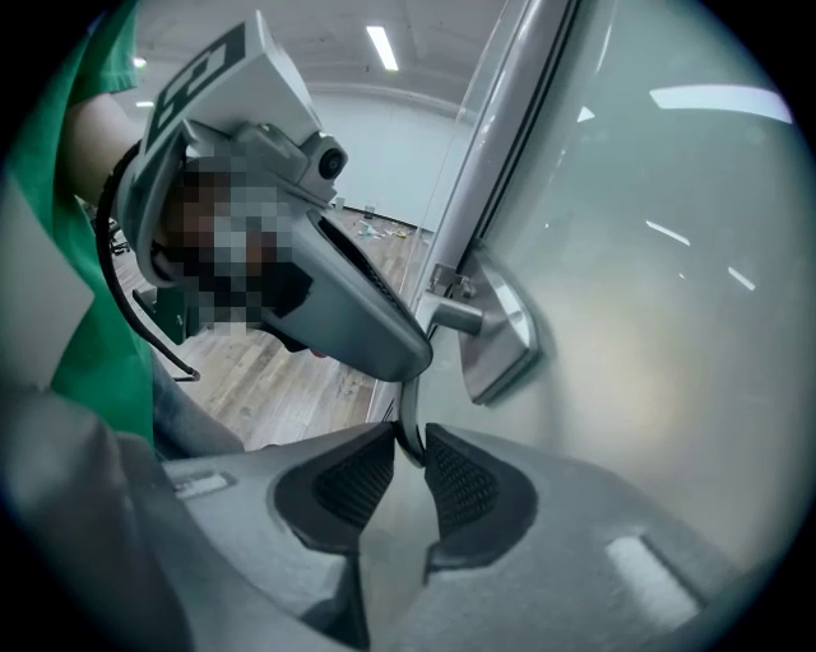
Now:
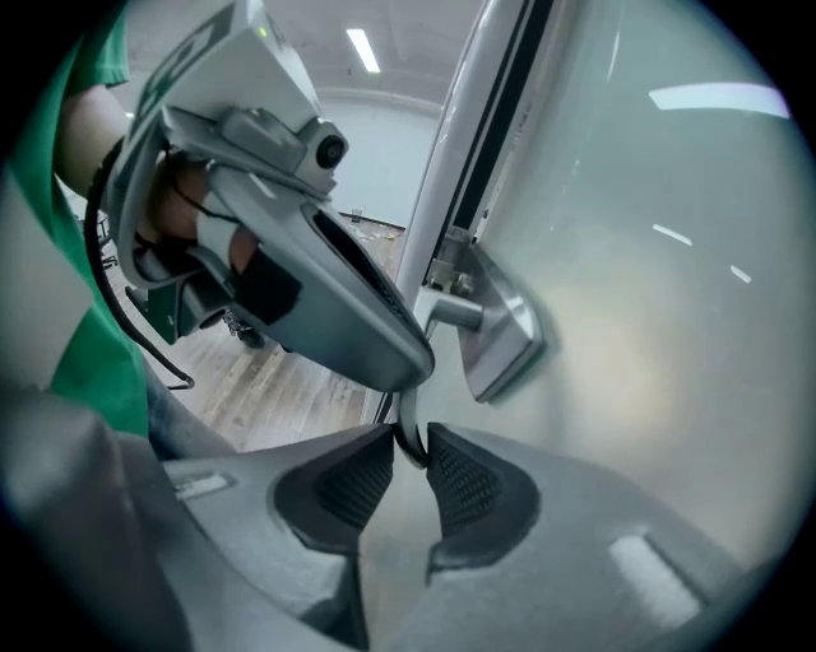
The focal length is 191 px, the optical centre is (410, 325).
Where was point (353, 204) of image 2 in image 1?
[366, 201]
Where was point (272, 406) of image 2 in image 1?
[280, 398]
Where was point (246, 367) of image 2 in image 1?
[256, 358]
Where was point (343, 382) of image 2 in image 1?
[351, 377]
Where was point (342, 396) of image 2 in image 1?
[349, 391]
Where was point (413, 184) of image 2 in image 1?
[427, 183]
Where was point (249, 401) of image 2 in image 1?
[257, 392]
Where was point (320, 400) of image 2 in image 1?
[328, 394]
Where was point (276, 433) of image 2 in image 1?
[283, 424]
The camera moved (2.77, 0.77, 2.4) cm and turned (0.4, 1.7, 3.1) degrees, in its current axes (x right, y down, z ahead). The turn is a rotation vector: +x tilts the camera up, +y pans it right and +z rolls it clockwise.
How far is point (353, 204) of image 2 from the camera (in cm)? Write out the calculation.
Match in image 1: (366, 201)
Lens distortion: too large to triangulate
Depth by eye ≈ 372.5 cm
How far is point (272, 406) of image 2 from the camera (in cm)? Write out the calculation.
Match in image 1: (280, 398)
Lens distortion: too large to triangulate
Depth by eye ≈ 97.0 cm
